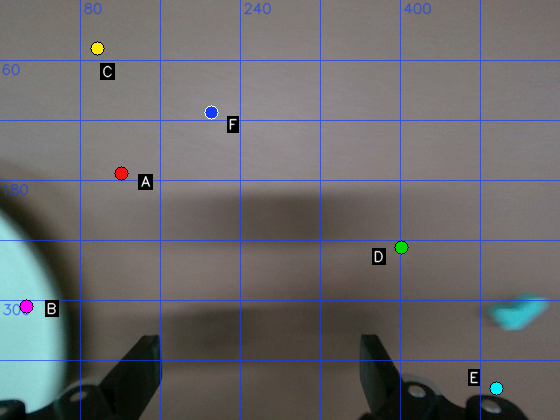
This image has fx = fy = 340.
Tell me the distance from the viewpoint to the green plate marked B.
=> 7.4 inches.
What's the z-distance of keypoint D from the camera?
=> 7.7 inches.
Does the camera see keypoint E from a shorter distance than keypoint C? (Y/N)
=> N.
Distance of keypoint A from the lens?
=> 7.4 inches.
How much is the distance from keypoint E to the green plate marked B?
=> 11.1 inches.
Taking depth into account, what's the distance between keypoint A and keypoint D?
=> 6.5 inches.
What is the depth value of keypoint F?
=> 7.3 inches.
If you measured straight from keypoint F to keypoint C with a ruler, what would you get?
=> 2.7 inches.
